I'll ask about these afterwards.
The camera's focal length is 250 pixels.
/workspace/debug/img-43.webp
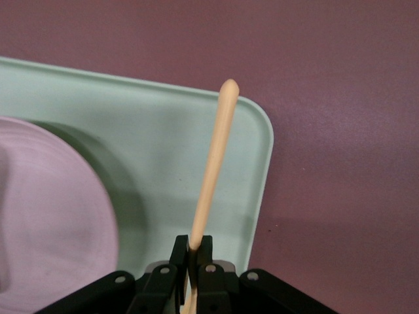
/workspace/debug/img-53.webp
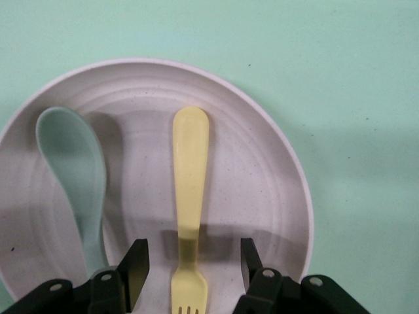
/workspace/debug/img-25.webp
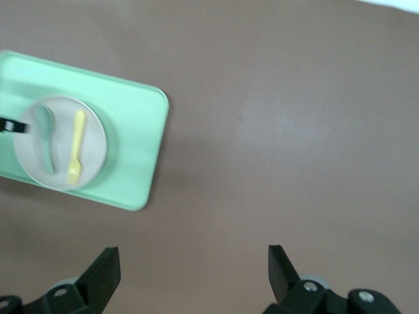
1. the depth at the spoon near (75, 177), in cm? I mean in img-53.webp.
15.4
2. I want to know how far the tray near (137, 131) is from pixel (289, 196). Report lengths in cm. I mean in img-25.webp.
34.8
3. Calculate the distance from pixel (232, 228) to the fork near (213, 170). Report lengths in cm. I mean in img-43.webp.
11.8
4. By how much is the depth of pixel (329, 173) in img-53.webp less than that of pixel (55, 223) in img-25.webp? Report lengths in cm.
40.7
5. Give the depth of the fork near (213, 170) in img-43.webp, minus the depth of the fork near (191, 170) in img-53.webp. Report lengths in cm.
-3.1
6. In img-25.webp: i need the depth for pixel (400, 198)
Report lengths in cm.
52.0
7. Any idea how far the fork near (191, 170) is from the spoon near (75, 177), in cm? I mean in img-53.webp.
7.1
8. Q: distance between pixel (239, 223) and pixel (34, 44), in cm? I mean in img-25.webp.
57.6
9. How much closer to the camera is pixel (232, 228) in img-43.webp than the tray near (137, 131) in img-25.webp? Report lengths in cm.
30.9
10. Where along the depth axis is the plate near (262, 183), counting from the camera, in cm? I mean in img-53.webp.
16.3
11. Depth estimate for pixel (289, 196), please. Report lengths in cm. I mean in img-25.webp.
53.2
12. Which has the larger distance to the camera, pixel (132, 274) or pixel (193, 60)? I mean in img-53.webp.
pixel (193, 60)
